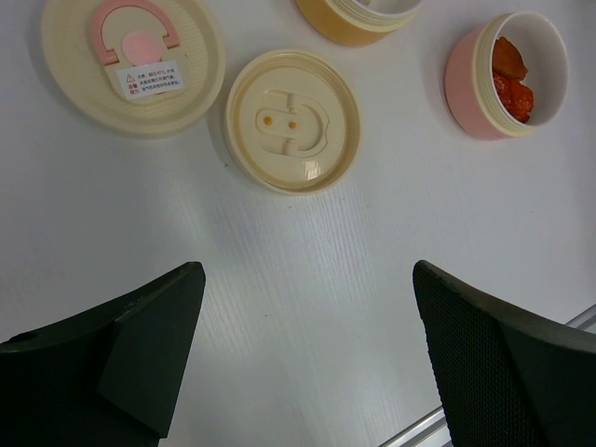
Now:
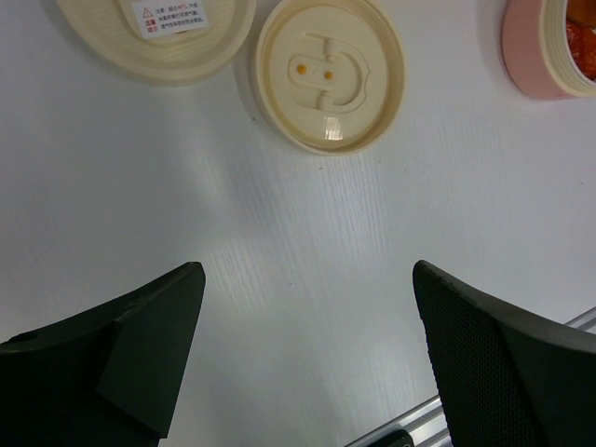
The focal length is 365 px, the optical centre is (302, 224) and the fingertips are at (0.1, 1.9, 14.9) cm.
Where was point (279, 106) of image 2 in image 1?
[248, 153]
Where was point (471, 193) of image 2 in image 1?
[431, 224]
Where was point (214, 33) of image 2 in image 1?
[189, 93]
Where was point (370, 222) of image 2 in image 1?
[338, 254]
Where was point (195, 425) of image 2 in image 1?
out of view
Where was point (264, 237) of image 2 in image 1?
[239, 272]
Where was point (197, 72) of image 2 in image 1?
[174, 126]
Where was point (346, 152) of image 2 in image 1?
[312, 191]
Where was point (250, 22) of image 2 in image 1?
[220, 83]
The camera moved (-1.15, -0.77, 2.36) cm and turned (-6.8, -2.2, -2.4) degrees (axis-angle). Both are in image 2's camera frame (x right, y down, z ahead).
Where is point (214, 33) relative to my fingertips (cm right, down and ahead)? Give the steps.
In image 1: (189, 93)
Lens distortion: small
Without the rotation = (189, 93) rotated by (6.8, 2.2, 2.4) degrees = (205, 39)
Disparity in x = 205 - 214 = -9 px, too small to triangulate
Estimated depth ~ 22.4 cm
Right of the camera ~ -5.5 cm
Down from the camera ~ -11.9 cm
From the fingertips = (right, down, depth) - fingertips = (-5.5, -11.9, 22.4) - (0.1, 1.9, 14.9) = (-5.6, -13.8, 7.5) cm
Between the fingers? no
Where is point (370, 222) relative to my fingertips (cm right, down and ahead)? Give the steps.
In image 1: (338, 254)
Lens distortion: small
Without the rotation = (338, 254) rotated by (6.8, 2.2, 2.4) degrees = (352, 212)
Disparity in x = 352 - 370 = -18 px
Pixels from centre = 352 - 302 = 50 px
Depth = (focal length * move right - pixels from centre * move ahead) / disparity = (365 * (-1.15) - 50 * 2.36) / (-18) = (-419.75 - 118) / (-18) = -537.75 / (-18) = 29.9 cm
Right of the camera = (x - centre x) * depth / focal length = (370 - 302) * 29.9 / 365 = 5.6 cm
Down from the camera = (y - centre y) * depth / focal length = (222 - 224) * 29.9 / 365 = -0.2 cm
From the fingertips = (right, down, depth) - fingertips = (5.6, -0.2, 29.9) - (0.1, 1.9, 14.9) = (5.5, -2.1, 15.0) cm
Between the fingers? no
